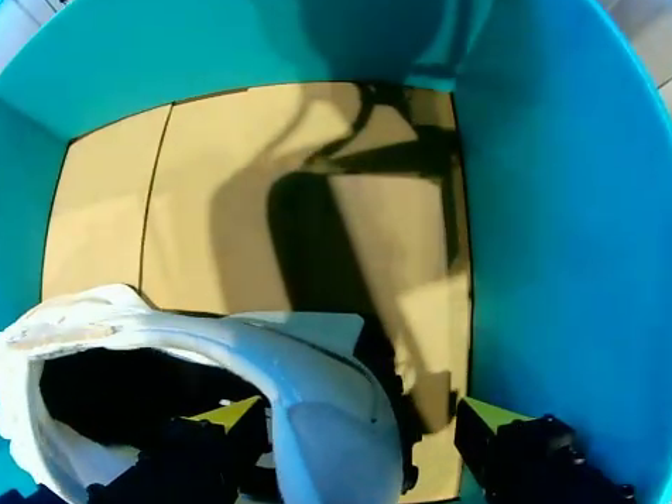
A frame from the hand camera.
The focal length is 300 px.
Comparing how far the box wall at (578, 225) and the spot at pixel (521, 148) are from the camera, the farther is the spot at pixel (521, 148).
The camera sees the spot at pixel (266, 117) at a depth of 187 millimetres.
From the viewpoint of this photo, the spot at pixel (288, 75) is 184 millimetres away.
